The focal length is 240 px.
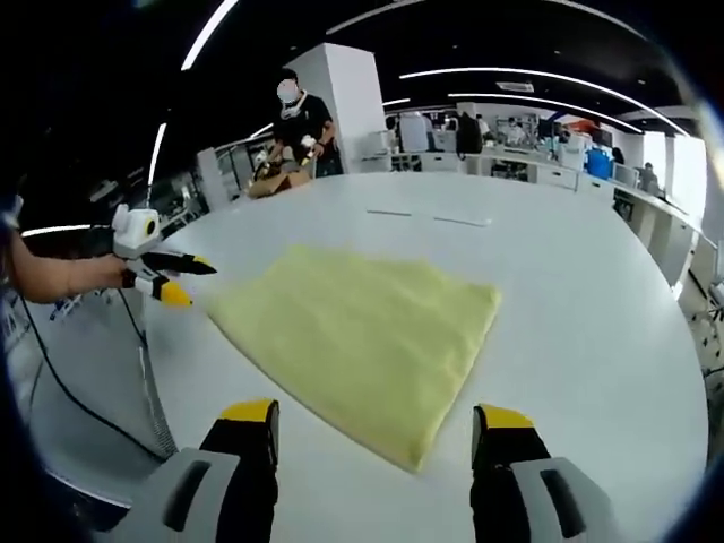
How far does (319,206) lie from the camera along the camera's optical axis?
725mm

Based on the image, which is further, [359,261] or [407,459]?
[359,261]

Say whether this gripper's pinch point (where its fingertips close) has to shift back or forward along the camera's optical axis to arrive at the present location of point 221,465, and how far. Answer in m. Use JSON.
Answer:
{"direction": "back", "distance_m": 0.080}

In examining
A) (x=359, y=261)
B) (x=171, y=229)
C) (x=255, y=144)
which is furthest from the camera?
(x=255, y=144)

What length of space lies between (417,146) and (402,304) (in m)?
2.405

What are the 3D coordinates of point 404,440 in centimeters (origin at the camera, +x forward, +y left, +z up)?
(14.8, -2.3, -10.6)

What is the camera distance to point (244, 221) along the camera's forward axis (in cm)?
78.9

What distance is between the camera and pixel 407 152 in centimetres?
215.4

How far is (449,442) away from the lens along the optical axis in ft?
0.460

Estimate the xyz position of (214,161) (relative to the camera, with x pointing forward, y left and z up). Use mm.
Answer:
(3859, 3517, 2949)

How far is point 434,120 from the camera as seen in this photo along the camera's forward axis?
3.645 meters

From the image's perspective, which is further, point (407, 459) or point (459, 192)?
point (459, 192)

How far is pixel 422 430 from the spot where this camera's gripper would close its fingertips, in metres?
0.057

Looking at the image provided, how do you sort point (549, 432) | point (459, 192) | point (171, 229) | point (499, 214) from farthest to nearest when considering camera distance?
point (171, 229) > point (459, 192) > point (499, 214) > point (549, 432)

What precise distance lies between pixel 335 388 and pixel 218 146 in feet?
19.359

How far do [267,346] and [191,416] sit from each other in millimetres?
123

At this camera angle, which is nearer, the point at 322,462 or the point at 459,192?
the point at 322,462

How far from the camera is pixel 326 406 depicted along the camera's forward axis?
0.589 ft

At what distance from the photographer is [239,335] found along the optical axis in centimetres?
26.7

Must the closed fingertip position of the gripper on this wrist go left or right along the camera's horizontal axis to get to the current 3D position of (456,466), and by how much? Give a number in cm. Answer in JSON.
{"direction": "right", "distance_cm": 4.6}

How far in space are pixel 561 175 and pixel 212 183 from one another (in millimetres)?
5998

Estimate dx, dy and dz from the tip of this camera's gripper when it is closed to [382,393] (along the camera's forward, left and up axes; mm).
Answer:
(56, 3, -26)

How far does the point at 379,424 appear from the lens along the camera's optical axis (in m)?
0.161

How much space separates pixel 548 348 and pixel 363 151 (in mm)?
2917

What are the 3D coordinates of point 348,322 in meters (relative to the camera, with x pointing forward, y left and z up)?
(0.260, 0.025, -0.032)

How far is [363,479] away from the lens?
0.418 feet

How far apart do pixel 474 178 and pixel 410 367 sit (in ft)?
2.996
